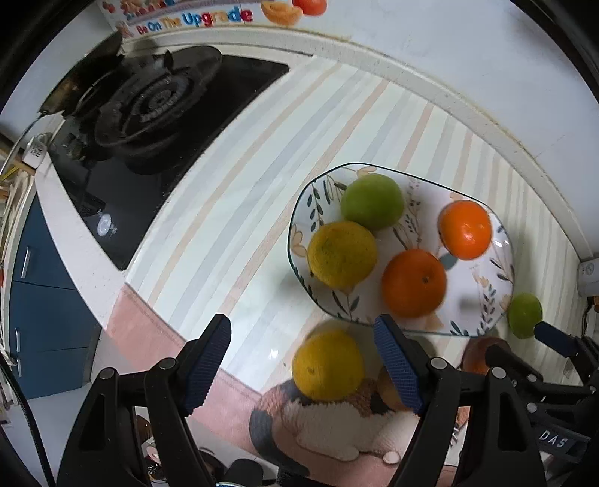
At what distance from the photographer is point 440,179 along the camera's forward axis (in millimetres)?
244

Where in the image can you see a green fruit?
(524, 315)

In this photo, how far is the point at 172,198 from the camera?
0.816 ft

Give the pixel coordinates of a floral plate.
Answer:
(498, 300)

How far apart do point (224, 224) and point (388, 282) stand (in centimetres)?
17.6

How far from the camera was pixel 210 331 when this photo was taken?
96mm

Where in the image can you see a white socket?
[588,275]

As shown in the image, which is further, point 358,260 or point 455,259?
point 455,259

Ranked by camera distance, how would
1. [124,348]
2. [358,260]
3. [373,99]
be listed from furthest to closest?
[373,99], [124,348], [358,260]

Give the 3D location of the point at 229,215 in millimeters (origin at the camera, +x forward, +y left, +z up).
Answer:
(242, 78, 43)

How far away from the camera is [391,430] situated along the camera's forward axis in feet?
0.63

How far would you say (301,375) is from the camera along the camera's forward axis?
0.16 m

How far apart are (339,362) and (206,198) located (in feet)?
0.72

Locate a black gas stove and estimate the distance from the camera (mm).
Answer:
(150, 109), 263 mm

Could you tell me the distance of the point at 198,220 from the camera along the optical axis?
0.24 meters

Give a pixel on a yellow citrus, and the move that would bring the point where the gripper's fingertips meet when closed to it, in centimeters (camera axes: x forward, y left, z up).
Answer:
(341, 253), offset (3.9, -3.1, 3.6)

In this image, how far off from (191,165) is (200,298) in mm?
167

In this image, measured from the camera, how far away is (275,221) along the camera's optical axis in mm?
239

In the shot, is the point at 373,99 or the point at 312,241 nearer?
the point at 312,241

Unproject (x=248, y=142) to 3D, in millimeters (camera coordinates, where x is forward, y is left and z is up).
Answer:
(259, 66, 141)

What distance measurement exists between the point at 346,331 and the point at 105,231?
34.7 centimetres

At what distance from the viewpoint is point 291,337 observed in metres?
0.22

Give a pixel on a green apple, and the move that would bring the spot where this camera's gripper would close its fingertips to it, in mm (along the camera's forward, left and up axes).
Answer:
(373, 202), offset (52, -60, 79)
